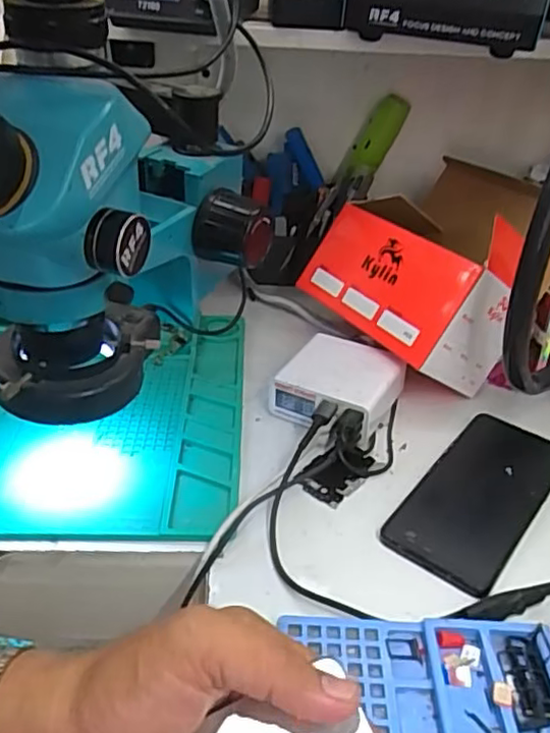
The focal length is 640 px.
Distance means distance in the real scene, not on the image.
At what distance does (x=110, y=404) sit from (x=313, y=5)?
1.163ft

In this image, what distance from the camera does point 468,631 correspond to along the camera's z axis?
0.364m

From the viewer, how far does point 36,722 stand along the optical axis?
10.08 inches

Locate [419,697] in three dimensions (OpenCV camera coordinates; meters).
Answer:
(0.073, 0.167, 0.337)

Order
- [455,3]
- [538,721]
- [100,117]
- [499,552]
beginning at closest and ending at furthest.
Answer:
[100,117], [538,721], [499,552], [455,3]

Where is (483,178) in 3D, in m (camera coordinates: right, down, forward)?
(0.203, -0.183, 0.618)

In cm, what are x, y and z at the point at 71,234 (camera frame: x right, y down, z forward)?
(-9.5, -6.2, 29.9)

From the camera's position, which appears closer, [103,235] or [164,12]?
[103,235]

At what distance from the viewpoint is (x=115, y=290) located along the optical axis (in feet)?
1.173

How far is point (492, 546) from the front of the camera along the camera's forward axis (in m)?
0.423

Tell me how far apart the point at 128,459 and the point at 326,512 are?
0.150 meters

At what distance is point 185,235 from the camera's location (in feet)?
1.423

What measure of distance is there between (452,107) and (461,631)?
552 millimetres

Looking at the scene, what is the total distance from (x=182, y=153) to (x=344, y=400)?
220 millimetres

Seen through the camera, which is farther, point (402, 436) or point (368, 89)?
point (368, 89)

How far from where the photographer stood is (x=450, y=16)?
0.466m

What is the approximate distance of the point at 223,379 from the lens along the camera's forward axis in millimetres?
569

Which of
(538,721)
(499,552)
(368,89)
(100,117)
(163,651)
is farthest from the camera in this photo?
(368,89)

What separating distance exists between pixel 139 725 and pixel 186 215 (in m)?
0.296

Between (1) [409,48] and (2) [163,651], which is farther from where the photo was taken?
(1) [409,48]

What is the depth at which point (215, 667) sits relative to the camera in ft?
0.798

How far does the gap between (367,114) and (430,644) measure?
1.863 ft

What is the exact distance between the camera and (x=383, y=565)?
0.417 m
